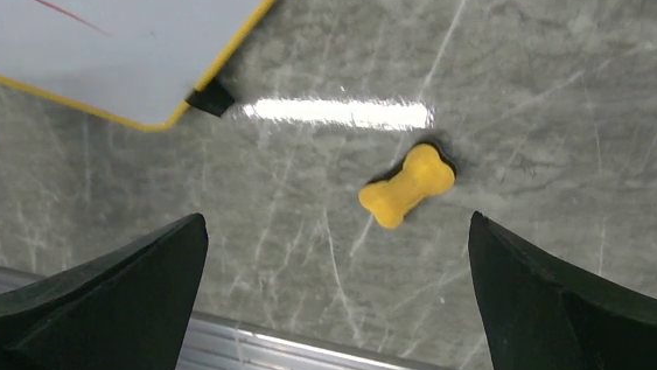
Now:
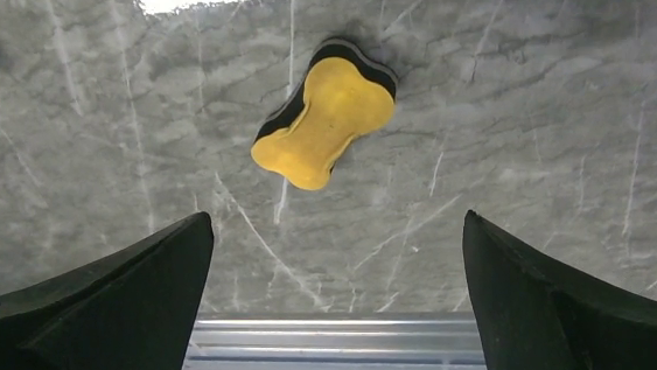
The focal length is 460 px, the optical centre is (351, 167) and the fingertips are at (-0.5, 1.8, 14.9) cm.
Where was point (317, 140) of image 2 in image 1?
[403, 193]
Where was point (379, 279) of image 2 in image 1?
[410, 323]
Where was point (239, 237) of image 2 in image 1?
[320, 262]
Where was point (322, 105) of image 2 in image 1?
[412, 171]
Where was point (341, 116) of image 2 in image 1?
[421, 180]
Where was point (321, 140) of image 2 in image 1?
[405, 193]
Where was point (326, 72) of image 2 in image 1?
[420, 151]
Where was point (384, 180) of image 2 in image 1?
[434, 238]
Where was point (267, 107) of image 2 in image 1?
[375, 170]
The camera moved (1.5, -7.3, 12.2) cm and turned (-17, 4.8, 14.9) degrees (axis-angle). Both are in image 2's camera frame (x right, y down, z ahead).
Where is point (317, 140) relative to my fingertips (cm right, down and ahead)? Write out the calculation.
Same point in image 1: (403, 193)
Lens distortion: small
With the camera's turn undone = (403, 193) rotated by (17, -4.8, -14.9) degrees = (352, 46)
Disparity in y = 46 - 140 = -94 px
Pixels from centre = 46 - 167 = -121 px
Depth = (focal length · move down - pixels from centre · move ahead) / disparity = (460 · (-7.3) - (-121) · 12.2) / (-94) = (-3358 - (-1476.2)) / (-94) = -1881.8 / (-94) = 20.0 cm
Right of the camera = (x - centre x) · depth / focal length = (317 - 351) · 20.0 / 460 = -1.5 cm
Down from the camera = (y - centre y) · depth / focal length = (140 - 167) · 20.0 / 460 = -1.2 cm
Offset = (right, down, depth) - fingertips = (-1.5, -1.2, 20.0) - (-0.5, 1.8, 14.9) = (-1.0, -3.0, 5.1) cm
Would the fingertips close on that exact spot? no
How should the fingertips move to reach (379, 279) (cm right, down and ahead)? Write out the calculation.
Same point in image 1: (410, 323)
Lens distortion: small
With the camera's turn undone = (410, 323) rotated by (17, -4.8, -14.9) degrees = (388, 167)
Disparity in y = 167 - 279 = -112 px
Pixels from centre = 167 - 167 = 0 px
Depth = (focal length · move down - pixels from centre · move ahead) / disparity = (460 · (-7.3) - 0 · 12.2) / (-112) = (-3358 - 0) / (-112) = -3358 / (-112) = 30.0 cm
Right of the camera = (x - centre x) · depth / focal length = (379 - 351) · 30.0 / 460 = 1.8 cm
Down from the camera = (y - centre y) · depth / focal length = (279 - 167) · 30.0 / 460 = 7.3 cm
Offset = (right, down, depth) - fingertips = (1.8, 7.3, 30.0) - (-0.5, 1.8, 14.9) = (2.3, 5.5, 15.1) cm
Would the fingertips close on that exact spot? no
